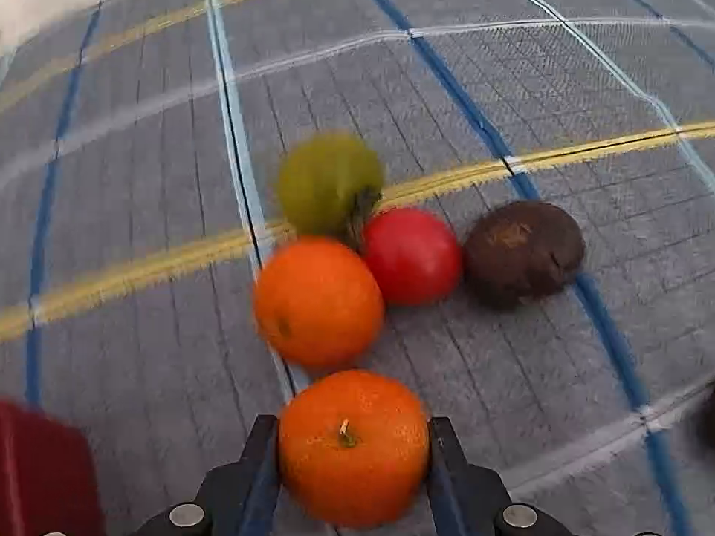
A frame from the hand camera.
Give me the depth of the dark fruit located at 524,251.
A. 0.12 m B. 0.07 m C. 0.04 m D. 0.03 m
A
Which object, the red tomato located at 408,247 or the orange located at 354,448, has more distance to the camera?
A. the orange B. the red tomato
B
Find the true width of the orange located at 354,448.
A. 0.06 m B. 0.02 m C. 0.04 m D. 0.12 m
C
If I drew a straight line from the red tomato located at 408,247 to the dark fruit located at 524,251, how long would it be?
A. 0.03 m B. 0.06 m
A
